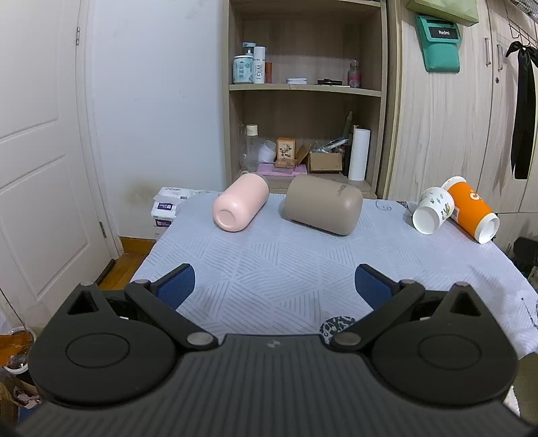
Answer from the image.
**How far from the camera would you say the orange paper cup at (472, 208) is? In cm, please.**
The orange paper cup at (472, 208) sits about 34.5 centimeters away.

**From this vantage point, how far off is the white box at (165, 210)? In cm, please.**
It's 91.6 centimeters away.

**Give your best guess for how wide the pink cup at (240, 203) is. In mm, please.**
The pink cup at (240, 203): about 61 millimeters.

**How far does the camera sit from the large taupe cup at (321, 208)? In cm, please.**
Estimated at 35.3 centimeters.

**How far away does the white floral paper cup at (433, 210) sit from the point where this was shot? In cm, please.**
Roughly 34.2 centimeters from the viewpoint.

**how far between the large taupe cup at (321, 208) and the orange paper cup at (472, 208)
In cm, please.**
It's about 29.4 centimeters.

